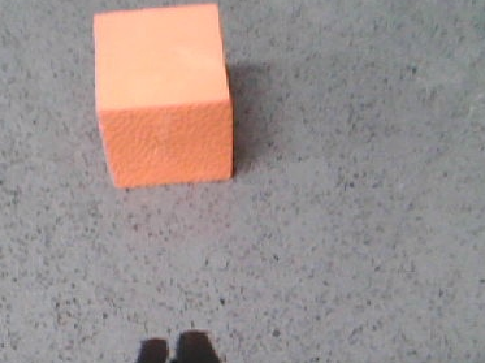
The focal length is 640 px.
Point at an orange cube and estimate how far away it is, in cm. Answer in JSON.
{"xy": [164, 102], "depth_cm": 27.2}
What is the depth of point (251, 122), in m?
0.342
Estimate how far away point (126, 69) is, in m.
0.284
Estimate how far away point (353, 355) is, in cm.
26.8
